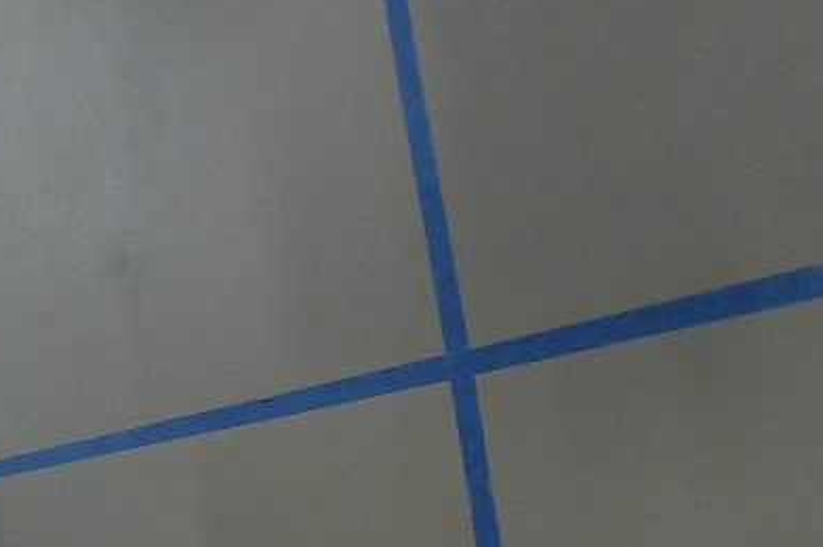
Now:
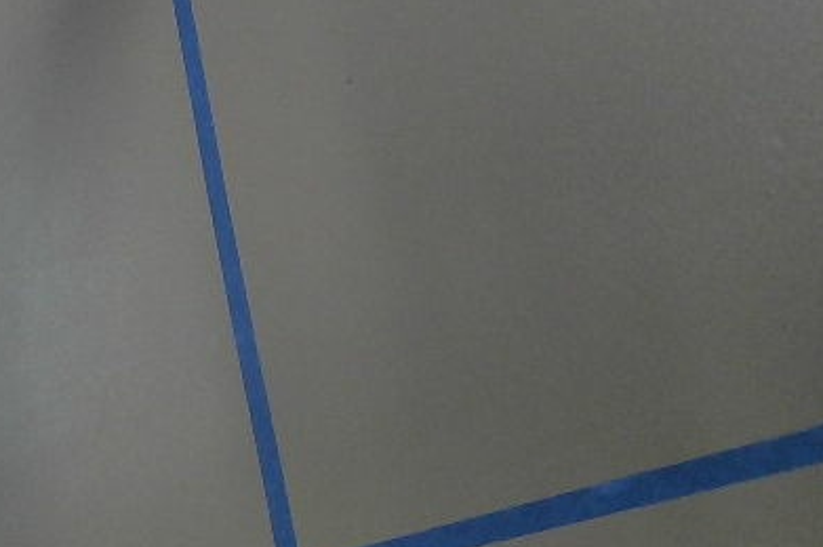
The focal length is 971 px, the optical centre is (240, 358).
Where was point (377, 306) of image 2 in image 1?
[572, 81]
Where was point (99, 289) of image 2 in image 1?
[251, 71]
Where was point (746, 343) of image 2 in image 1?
out of view
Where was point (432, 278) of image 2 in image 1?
[639, 49]
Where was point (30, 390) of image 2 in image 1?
[172, 178]
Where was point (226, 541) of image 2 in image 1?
[388, 328]
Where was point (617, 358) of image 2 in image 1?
out of view
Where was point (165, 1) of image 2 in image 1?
out of view
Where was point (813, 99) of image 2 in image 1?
out of view
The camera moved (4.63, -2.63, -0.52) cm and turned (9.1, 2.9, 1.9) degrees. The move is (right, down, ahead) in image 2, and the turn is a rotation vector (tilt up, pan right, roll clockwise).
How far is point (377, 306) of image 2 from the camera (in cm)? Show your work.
Match in image 1: (572, 81)
Lens distortion: small
With the camera's turn undone = (572, 81) rotated by (-9.1, -2.9, -1.9) degrees = (502, 235)
Disparity in x = 502 - 377 = 125 px
Pixels from centre = 502 - 240 = 262 px
Depth = (focal length * move right - pixels from centre * move ahead) / disparity = (971 * 4.63 - 262 * (-0.52)) / 125 = (4495.73 - (-136.24)) / 125 = 4631.97 / 125 = 37.1 cm
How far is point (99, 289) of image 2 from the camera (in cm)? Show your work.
Match in image 1: (251, 71)
Lens distortion: small
With the camera's turn undone = (251, 71) rotated by (-9.1, -2.9, -1.9) degrees = (195, 233)
Disparity in x = 195 - 99 = 96 px
Pixels from centre = 195 - 240 = -45 px
Depth = (focal length * move right - pixels from centre * move ahead) / disparity = (971 * 4.63 - (-45) * (-0.52)) / 96 = (4495.73 - 23.4) / 96 = 4472.33 / 96 = 46.6 cm
